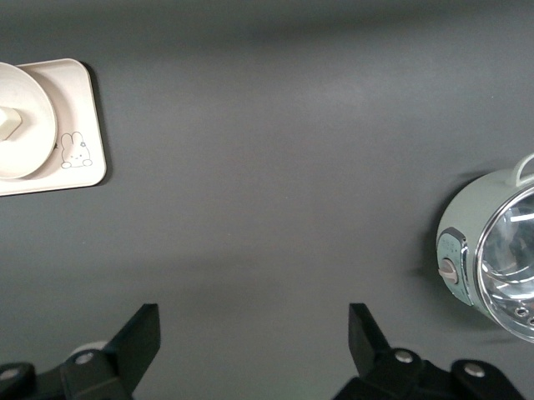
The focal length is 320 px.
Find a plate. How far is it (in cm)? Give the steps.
Pixel: (29, 149)
Edges: (28, 74), (28, 174)
Size in pixels = 174 - 74 = 100 px
Actual size ~ 17.9 cm
Distance from the camera = focal length * actual size / size in pixels = 320 * 17.9 / 100 = 57.3 cm
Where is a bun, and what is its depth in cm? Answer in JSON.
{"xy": [8, 124], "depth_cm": 56.2}
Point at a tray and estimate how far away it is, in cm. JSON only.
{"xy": [82, 116], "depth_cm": 57.7}
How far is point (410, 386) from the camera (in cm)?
9.1
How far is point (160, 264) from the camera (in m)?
0.614
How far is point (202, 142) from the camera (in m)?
0.576
